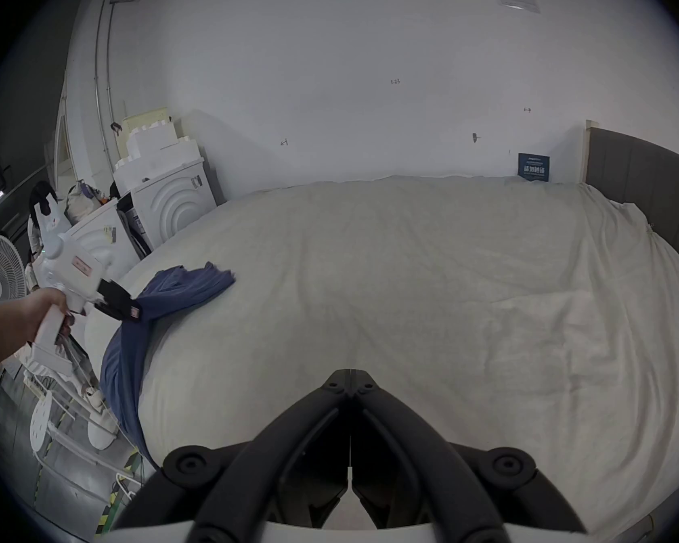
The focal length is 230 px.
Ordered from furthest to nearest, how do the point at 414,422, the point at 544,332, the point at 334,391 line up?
the point at 544,332
the point at 334,391
the point at 414,422

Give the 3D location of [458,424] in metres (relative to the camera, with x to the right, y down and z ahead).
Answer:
(0.115, 0.151, 0.172)

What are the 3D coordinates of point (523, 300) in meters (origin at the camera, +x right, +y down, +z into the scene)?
(0.270, 0.043, 0.263)

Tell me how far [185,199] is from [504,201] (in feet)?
5.144

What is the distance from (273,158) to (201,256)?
2.757 feet

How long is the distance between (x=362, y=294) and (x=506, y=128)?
3.410 feet

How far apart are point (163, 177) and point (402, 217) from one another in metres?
1.302

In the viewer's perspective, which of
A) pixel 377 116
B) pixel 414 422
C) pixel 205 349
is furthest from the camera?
pixel 377 116

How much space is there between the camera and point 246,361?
291mm

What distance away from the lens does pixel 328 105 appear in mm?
936

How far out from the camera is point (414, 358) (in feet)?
0.813

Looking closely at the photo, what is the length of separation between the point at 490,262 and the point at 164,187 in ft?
4.915

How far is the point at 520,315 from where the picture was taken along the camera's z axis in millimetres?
246

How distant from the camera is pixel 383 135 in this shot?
0.949 meters

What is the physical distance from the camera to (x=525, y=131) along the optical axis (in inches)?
26.49

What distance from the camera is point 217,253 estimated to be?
61.8cm

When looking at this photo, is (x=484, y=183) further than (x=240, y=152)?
No

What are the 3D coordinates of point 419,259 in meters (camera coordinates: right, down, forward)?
(0.143, -0.022, 0.396)

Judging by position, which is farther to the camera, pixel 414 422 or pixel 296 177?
pixel 296 177

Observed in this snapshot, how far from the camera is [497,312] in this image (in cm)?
26.3

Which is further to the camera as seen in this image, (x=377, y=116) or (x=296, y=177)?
(x=296, y=177)

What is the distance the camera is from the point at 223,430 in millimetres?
211

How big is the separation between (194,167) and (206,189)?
0.576 ft
